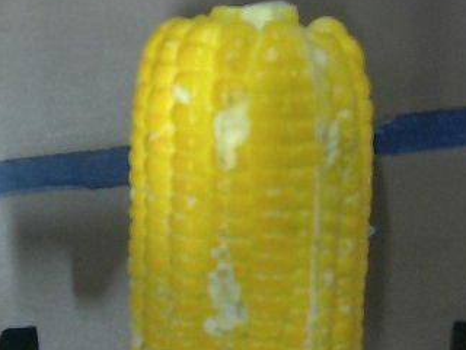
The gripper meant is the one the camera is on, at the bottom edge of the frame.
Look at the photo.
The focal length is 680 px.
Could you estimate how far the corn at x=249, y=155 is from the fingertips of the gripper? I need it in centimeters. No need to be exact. 6
